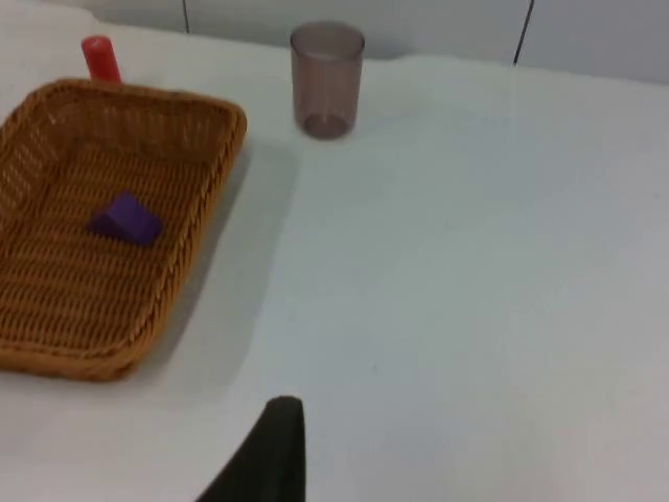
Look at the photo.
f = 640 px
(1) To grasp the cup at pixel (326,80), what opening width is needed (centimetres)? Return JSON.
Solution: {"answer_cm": 6.4}
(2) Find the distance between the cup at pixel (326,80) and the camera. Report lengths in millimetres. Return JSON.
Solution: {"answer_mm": 584}
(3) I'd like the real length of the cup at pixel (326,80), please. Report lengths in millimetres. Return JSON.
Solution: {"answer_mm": 110}
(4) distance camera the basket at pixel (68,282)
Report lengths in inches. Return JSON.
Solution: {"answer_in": 19.5}
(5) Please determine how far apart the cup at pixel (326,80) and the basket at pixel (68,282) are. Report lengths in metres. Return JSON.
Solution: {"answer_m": 0.284}
